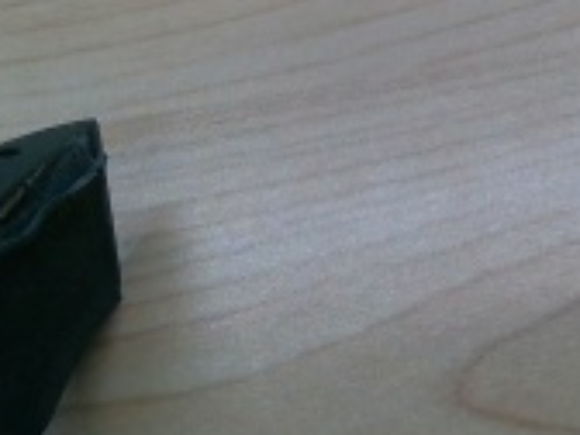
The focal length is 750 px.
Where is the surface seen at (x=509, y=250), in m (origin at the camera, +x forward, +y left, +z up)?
(0.096, -0.029, -0.004)

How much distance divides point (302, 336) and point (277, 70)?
39mm

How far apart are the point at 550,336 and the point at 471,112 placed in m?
0.03

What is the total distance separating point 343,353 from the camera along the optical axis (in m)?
0.10

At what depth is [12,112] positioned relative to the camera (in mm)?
114

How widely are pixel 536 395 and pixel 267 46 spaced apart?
6.1 cm

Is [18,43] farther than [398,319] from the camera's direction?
Yes

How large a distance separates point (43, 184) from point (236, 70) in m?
0.04

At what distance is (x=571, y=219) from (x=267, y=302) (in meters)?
0.04

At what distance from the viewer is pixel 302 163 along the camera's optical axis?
104 millimetres

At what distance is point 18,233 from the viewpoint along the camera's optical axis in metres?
0.07

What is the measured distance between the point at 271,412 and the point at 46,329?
0.03 metres

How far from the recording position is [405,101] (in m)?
0.10

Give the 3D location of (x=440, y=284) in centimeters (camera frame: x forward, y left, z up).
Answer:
(9.6, -1.9, -0.9)

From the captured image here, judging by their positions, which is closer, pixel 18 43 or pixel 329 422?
pixel 329 422

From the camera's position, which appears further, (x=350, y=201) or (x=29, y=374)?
(x=350, y=201)

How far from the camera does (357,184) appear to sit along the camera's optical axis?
0.10 meters

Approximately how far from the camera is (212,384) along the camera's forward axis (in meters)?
0.10

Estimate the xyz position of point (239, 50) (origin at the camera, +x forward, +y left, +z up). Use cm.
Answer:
(11.1, 0.7, 2.5)

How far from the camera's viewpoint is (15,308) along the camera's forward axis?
73mm

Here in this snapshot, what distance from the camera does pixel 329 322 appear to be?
96 mm
